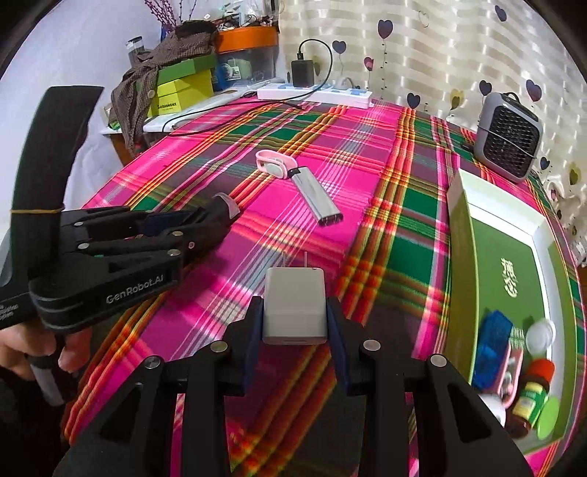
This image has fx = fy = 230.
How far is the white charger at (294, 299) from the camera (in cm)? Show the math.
Real size ≈ 4.1 cm
Edges: (294, 267), (294, 345)
Size in the image = 345 − 267 = 78 px
Distance from the camera = focal length × real size / size in the image = 230 × 4.1 / 78 = 12.1 cm
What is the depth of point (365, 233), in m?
0.175
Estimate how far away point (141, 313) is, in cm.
13.9
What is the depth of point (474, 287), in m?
0.100
